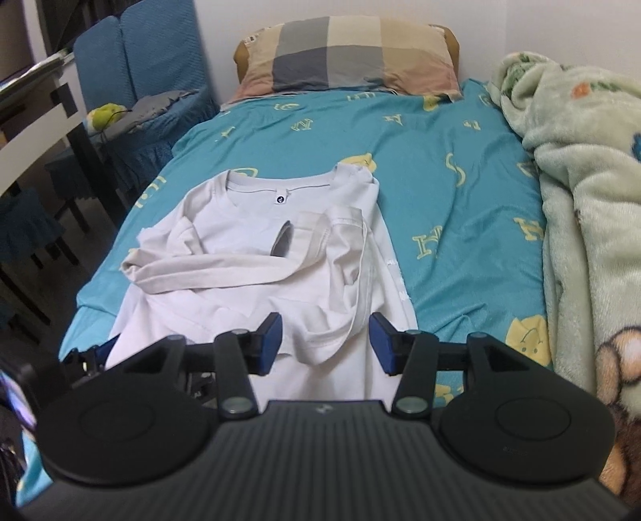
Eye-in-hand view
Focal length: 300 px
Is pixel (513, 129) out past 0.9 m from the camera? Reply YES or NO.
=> NO.
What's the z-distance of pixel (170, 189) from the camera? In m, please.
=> Approximately 0.497 m.
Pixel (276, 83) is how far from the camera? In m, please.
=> Approximately 0.794 m.
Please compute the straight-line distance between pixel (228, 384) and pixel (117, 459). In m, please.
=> Approximately 0.034 m.
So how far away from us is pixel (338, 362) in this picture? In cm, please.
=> Approximately 20.8 cm.
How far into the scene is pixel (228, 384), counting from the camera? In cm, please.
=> Approximately 6.4 cm.
